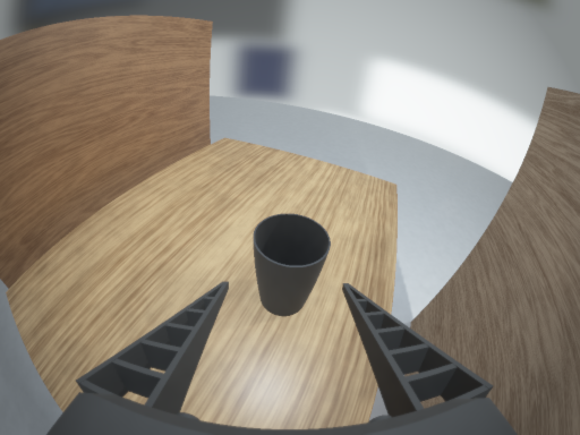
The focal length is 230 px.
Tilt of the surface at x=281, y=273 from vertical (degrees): 2
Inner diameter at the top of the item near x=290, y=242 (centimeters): 7.5
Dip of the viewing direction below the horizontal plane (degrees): 38
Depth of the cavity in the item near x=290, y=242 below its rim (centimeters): 10.7
